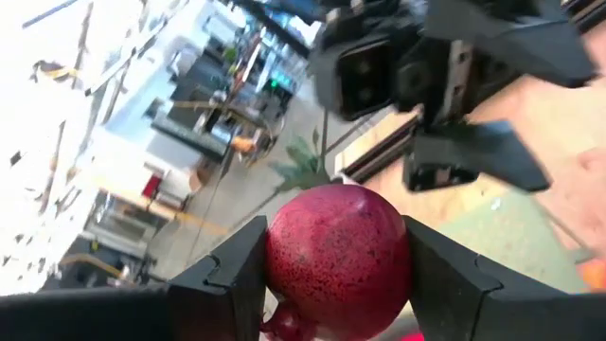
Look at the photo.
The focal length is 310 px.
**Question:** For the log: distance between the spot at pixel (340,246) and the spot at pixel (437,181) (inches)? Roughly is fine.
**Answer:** 7

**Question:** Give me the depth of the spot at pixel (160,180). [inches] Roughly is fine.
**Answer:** 193

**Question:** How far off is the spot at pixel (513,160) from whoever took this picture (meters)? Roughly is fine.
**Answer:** 0.16

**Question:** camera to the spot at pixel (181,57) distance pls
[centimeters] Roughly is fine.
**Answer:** 488

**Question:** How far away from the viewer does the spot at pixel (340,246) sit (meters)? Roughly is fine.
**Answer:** 0.08

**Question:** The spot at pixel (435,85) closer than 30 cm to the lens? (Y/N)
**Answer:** Y.

